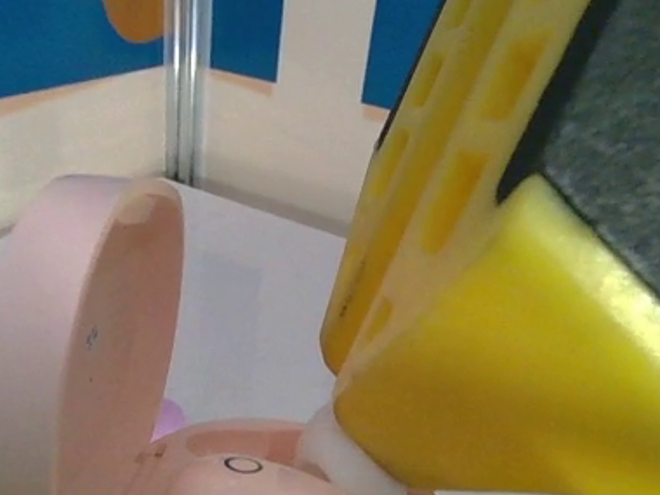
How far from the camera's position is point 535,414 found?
58mm

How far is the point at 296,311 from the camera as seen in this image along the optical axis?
596 millimetres

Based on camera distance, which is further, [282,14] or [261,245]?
[282,14]

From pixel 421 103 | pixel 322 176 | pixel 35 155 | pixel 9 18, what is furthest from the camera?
pixel 322 176

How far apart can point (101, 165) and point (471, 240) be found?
78.9 centimetres

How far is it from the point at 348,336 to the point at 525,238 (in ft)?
0.137

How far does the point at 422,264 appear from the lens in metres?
0.065

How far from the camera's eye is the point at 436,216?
0.068 metres

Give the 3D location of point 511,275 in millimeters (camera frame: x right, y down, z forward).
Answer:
(13, 2, 51)

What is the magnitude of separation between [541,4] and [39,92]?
70.3 cm

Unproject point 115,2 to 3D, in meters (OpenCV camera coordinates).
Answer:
(-0.232, -0.264, 0.739)

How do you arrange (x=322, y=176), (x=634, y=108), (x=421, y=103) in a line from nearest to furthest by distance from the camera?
(x=634, y=108) < (x=421, y=103) < (x=322, y=176)

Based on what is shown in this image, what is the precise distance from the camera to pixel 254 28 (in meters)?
0.807

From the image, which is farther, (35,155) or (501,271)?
(35,155)

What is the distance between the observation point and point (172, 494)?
0.217 feet

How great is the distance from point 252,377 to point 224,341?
0.170ft

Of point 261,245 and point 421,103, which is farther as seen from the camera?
point 261,245

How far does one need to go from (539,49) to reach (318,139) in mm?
764

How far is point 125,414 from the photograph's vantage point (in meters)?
0.082

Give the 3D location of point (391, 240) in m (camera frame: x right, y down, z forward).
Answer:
(0.008, -0.001, 0.088)

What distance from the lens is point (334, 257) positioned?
2.302ft

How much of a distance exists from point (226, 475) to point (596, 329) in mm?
38

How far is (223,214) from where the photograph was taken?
77.0 centimetres
